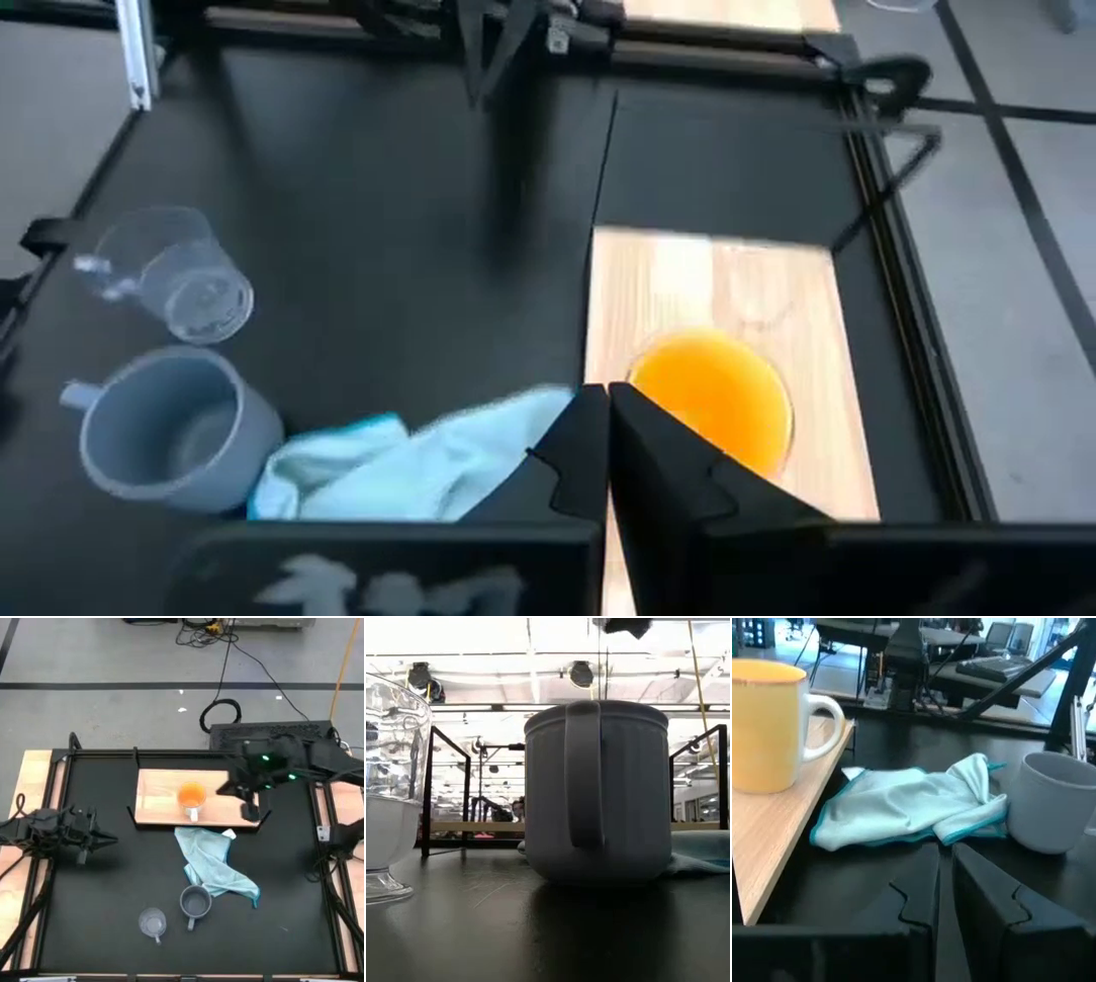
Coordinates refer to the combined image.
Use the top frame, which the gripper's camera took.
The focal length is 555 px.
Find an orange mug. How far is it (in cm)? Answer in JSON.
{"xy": [711, 399], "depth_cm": 28.0}
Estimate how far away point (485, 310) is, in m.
0.456
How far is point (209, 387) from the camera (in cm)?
36.1
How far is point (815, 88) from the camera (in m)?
0.611
